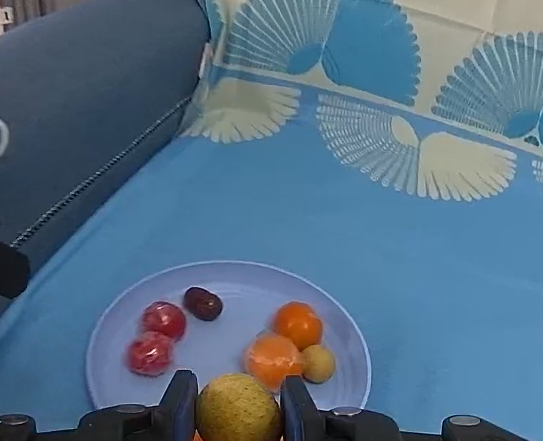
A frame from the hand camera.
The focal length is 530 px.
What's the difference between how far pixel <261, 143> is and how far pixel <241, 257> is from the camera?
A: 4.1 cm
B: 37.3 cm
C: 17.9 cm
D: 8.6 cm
C

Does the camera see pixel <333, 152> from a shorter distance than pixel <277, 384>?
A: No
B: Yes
A

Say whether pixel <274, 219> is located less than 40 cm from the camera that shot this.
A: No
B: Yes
A

